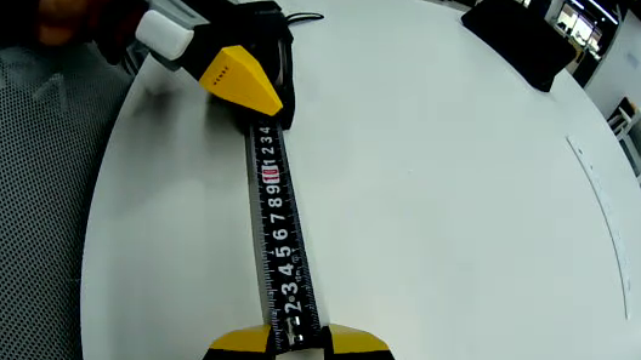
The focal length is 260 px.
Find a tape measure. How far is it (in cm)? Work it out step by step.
Position in the image: (279, 252)
Opposite edges: (255, 240), (300, 231)
Size in the image = √((300 − 255)² + (240 − 231)²) = 46 px
Real size ≈ 2.4 cm
Distance from the camera = focal length × real size ÷ size in the image = 260 × 2.4 ÷ 46 = 13.6 cm
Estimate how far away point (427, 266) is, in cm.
13.8
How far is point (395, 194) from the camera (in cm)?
16.1
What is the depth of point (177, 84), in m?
0.223
